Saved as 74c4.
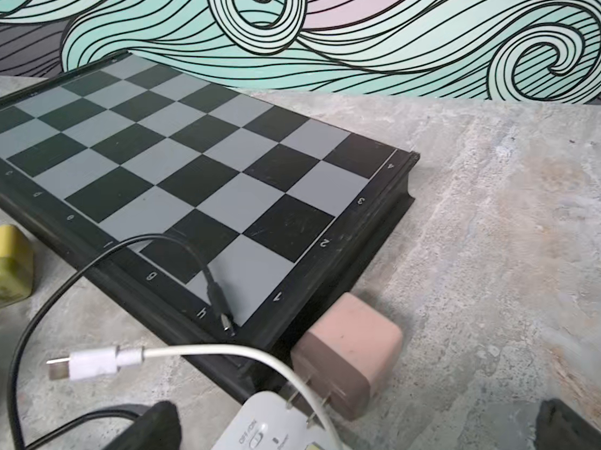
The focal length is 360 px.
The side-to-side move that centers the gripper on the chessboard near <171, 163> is 5.0 in to the left.
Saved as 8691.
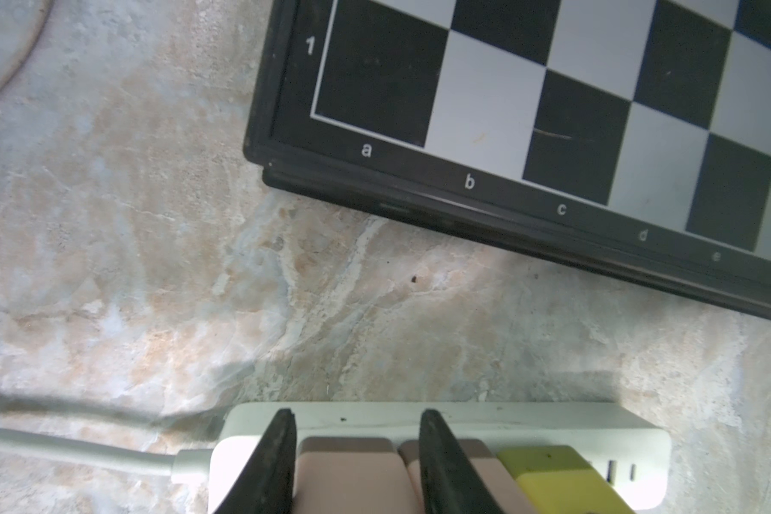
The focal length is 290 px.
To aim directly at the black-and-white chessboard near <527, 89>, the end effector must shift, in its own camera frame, up.
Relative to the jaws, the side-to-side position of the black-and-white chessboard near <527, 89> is 2.4 in to the right.
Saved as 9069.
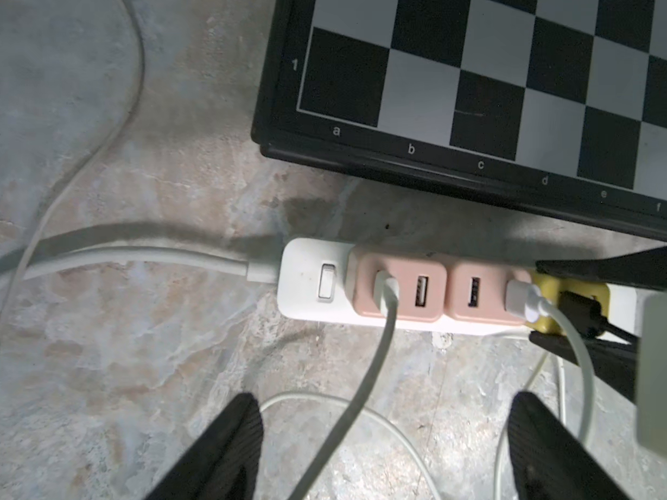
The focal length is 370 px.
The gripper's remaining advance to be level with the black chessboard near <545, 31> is 6.6 in.
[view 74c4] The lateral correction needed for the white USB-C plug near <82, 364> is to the left.
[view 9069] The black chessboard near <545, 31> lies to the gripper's right.
